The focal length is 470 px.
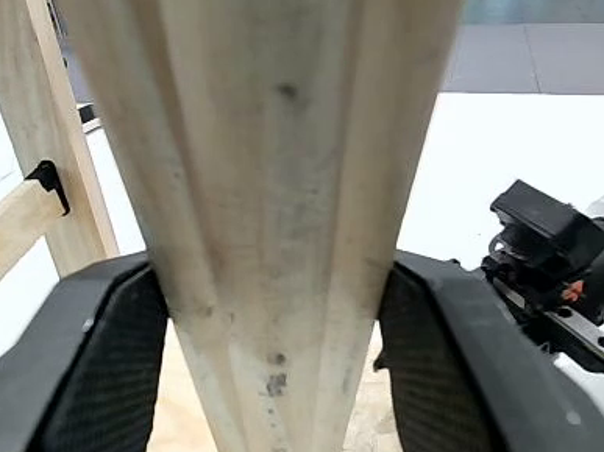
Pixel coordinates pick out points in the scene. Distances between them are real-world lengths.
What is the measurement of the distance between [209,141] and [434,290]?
3.9 centimetres

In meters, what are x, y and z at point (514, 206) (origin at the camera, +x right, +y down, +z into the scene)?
(0.097, -0.009, 0.226)

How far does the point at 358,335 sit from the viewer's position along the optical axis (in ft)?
0.318

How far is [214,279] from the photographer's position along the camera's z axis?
0.260ft

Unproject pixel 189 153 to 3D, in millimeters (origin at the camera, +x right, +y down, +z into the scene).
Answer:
(-15, -10, 63)

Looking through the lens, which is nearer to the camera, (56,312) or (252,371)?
(56,312)

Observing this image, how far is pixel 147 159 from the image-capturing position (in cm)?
6.4

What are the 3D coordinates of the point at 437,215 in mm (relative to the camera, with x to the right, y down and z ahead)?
(127, -9, 457)

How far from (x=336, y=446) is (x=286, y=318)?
0.067 meters

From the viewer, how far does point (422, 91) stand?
2.39 inches

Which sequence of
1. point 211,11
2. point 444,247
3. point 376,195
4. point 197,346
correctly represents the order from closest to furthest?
point 211,11 → point 376,195 → point 197,346 → point 444,247

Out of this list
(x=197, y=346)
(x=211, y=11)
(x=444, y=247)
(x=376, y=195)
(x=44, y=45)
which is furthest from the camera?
(x=444, y=247)

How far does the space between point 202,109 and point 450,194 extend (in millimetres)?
461

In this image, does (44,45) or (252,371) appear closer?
(252,371)

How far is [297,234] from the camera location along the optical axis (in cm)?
7.2

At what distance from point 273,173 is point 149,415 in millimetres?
49

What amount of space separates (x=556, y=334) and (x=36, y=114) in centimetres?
27.5

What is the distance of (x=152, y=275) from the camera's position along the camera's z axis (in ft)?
0.274

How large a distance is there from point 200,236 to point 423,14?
0.043 m

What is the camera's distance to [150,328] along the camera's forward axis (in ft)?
0.271

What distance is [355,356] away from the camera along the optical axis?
103mm

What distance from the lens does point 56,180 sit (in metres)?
0.251

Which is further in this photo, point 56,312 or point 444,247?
point 444,247
